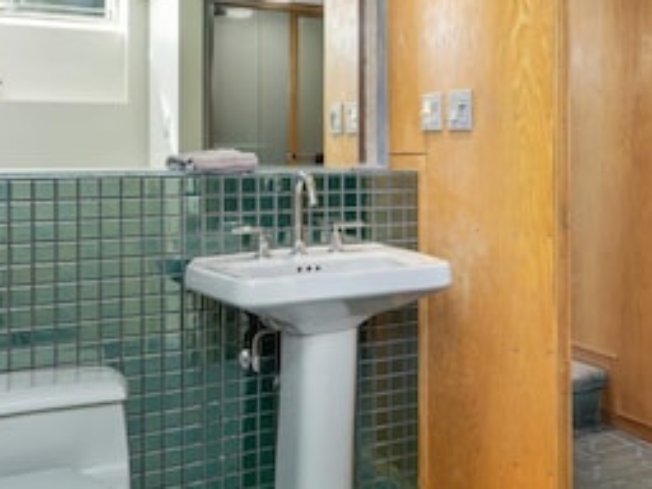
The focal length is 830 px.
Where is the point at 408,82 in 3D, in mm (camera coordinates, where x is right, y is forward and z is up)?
(289, 2801, 555)

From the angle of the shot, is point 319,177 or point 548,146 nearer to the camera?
point 548,146

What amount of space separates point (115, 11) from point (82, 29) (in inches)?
4.4

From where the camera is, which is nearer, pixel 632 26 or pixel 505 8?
pixel 505 8

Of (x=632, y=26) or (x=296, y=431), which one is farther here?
(x=632, y=26)

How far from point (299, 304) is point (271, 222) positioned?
1.77 feet

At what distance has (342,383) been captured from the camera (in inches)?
94.1

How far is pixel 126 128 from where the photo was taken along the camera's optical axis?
8.36 feet

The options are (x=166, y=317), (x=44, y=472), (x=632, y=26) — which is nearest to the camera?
(x=44, y=472)

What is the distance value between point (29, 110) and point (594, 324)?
8.15 ft

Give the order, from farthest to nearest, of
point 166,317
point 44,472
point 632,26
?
point 632,26 > point 166,317 > point 44,472

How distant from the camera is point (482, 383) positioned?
2.59 metres

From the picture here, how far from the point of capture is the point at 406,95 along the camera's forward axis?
9.26 ft

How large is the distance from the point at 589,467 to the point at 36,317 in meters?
2.04

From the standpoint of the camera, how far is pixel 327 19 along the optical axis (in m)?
2.92

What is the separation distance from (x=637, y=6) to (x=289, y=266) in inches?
76.2

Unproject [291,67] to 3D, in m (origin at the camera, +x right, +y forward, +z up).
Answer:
(-0.11, 2.89, 0.62)

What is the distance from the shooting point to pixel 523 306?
2.42 metres

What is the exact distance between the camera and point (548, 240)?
7.58 feet

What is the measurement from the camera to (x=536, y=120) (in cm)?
230

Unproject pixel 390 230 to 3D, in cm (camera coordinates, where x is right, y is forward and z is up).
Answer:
(23, 282, 5)

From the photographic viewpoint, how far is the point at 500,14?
2.37 m

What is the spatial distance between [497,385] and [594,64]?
1.71 m
